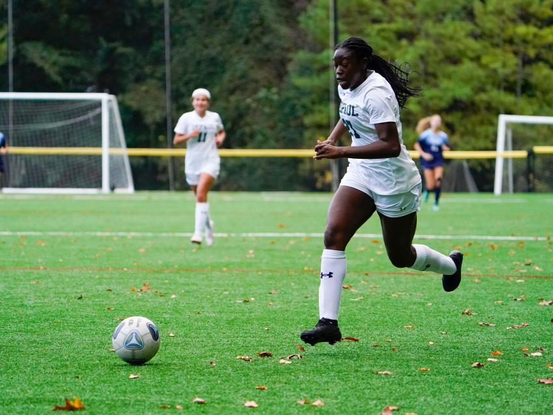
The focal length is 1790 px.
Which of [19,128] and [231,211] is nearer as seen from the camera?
[231,211]

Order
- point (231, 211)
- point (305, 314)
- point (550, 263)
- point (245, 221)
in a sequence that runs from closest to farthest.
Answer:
1. point (305, 314)
2. point (550, 263)
3. point (245, 221)
4. point (231, 211)

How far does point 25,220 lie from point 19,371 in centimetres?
2492

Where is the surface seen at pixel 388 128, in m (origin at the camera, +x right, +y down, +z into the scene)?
(0.68, -0.48, 10.91)

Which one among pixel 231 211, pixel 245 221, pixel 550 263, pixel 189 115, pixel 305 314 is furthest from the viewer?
pixel 231 211

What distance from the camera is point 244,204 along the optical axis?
1907 inches

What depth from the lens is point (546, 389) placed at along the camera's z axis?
355 inches

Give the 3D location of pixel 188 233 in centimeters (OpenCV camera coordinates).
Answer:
(-143, 43, 2913)

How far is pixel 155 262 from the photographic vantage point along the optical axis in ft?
67.8

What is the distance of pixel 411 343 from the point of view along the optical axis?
37.5ft

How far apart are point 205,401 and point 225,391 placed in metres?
0.39

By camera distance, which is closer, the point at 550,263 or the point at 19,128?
the point at 550,263

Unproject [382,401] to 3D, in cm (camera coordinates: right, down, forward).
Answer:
(51, 92, 854)

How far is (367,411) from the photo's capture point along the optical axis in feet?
26.9

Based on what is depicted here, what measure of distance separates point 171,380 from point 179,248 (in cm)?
1502

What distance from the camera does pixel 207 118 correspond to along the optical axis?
25.8m

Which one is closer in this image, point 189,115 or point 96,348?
point 96,348

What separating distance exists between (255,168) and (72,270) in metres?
54.9

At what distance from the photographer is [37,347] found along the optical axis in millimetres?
10926

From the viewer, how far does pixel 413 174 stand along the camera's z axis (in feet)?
38.5

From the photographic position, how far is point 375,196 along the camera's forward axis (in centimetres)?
1165

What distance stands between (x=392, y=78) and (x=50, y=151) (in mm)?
49512

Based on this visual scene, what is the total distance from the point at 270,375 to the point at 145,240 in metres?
16.9
